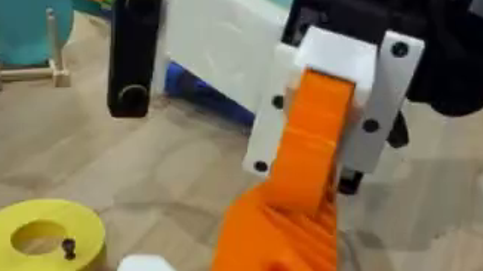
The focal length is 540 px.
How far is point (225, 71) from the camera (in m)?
0.307
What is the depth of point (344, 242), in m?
0.440
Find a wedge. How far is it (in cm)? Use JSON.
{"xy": [280, 255], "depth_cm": 16.8}
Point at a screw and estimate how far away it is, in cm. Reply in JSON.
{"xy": [68, 246], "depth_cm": 36.1}
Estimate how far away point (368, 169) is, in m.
0.276
